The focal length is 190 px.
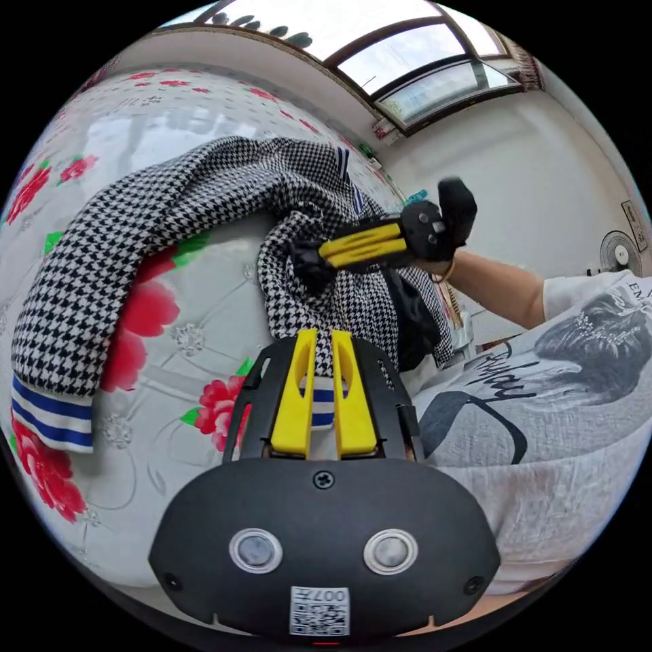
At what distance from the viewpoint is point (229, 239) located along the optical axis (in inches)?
8.50

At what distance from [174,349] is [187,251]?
0.377 ft

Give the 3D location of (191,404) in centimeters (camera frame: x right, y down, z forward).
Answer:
(-12.8, 6.7, 14.2)

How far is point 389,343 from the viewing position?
1.094 feet

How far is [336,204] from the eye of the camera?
0.969 feet

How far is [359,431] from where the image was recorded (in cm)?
6.6

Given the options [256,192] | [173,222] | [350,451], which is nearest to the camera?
[350,451]

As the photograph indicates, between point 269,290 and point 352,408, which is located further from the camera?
point 269,290

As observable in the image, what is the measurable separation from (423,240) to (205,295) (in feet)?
0.827

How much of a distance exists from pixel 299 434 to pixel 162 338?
0.170 metres

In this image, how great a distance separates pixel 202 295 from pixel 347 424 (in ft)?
0.647

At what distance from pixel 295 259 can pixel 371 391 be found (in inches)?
8.12

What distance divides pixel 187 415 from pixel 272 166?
0.402m

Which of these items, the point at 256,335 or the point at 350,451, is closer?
the point at 350,451

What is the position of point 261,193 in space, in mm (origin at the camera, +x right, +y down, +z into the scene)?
(-93, -189, 211)

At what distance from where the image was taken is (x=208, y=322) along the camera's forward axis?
0.175 meters

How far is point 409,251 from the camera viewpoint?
0.647ft

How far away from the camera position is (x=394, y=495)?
4.1 centimetres

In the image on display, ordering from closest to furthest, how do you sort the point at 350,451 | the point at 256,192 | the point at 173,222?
the point at 350,451 → the point at 173,222 → the point at 256,192

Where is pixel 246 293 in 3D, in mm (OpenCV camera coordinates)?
(-101, -46, 214)

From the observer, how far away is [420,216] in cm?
18.6

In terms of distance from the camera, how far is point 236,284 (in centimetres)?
20.9

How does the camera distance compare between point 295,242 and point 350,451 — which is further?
point 295,242
